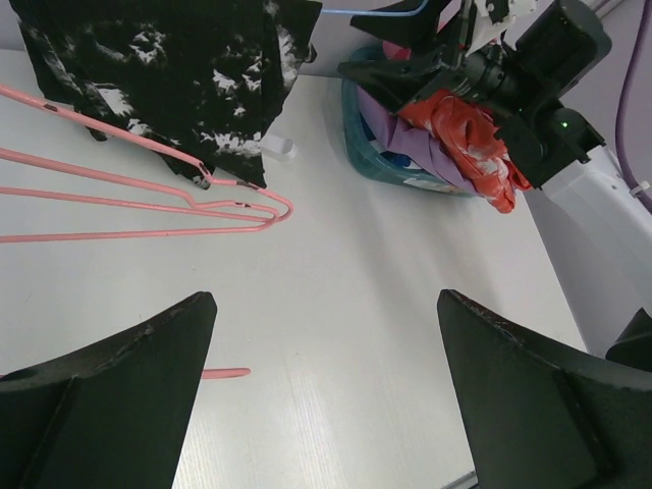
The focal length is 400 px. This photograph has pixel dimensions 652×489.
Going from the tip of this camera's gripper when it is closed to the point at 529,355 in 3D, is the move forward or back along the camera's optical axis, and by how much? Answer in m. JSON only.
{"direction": "back", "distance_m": 0.066}

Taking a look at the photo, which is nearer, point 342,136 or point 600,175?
point 600,175

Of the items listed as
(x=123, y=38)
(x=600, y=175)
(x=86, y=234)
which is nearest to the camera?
(x=123, y=38)

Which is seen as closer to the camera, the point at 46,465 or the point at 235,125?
the point at 46,465

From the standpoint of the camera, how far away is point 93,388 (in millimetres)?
72

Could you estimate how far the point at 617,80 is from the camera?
2.471ft

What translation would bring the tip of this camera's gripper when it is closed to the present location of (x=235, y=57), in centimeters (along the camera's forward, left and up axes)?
(23.5, 8.9, 20.3)

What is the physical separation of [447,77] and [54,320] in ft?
1.61

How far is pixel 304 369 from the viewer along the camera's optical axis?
1.767 ft

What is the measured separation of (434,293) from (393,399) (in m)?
0.19

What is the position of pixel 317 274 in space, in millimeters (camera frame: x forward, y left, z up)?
(593, 18, -40)

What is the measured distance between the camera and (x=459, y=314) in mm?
124

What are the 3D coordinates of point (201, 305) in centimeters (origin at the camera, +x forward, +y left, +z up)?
(13.2, 4.2, -1.9)

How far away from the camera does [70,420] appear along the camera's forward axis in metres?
0.07

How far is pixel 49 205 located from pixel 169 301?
0.18 m

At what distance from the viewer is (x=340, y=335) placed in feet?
1.89

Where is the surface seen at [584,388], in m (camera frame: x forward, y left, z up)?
(0.064, -0.041, -0.023)

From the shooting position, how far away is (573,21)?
0.35m

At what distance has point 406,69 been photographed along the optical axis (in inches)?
15.48

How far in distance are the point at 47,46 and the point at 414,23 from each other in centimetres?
35.6

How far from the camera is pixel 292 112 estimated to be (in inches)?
26.53

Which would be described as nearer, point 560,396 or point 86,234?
point 560,396

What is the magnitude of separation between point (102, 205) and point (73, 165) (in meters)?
0.06

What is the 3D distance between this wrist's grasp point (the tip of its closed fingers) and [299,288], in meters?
0.43

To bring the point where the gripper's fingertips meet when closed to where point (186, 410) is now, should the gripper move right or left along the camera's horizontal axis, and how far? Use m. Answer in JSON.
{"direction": "left", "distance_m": 0.042}

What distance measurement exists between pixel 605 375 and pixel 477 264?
70.7 cm

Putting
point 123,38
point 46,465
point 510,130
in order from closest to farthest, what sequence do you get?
1. point 46,465
2. point 123,38
3. point 510,130
